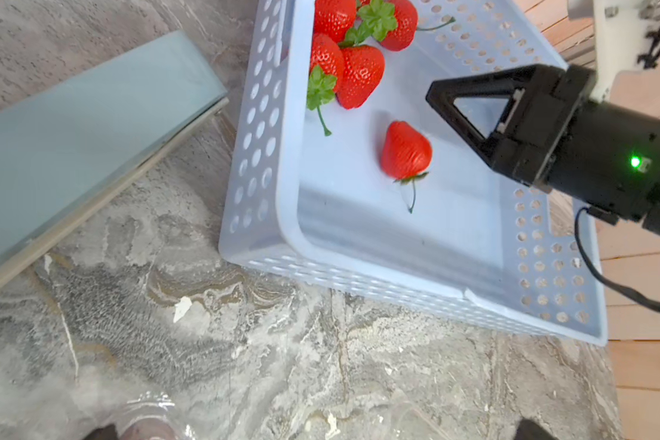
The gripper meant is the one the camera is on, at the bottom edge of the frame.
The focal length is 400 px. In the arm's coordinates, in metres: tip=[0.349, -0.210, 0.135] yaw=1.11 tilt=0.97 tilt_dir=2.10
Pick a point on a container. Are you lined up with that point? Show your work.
Container: pixel (469, 260)
Where the gripper would land if it went straight down: (150, 392)
Error right in the picture ≈ 0.273 m
Error up in the picture ≈ 0.088 m
Picture right, in the arm's axes = (cos(yaw), sin(yaw)) = (cos(1.11), sin(1.11)) = (0.445, 0.896)
Picture up, in the arm's axes = (-sin(yaw), cos(yaw)) = (-0.896, 0.445)
Move = error right × picture right + error up × picture up = 0.273 × (0.445, 0.896) + 0.088 × (-0.896, 0.445) = (0.043, 0.284) m
Target = tip + move = (0.349, -0.210) + (0.043, 0.284) = (0.392, 0.074) m
Length of the move = √(0.043² + 0.284²) = 0.287 m
Lined up (within 0.02 m)? 0.287 ≥ 0.02, so no
